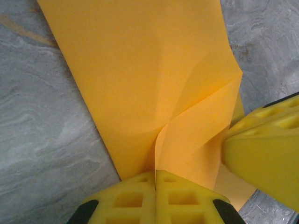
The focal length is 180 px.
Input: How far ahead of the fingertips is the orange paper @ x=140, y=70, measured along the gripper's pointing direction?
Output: around 1.6 cm
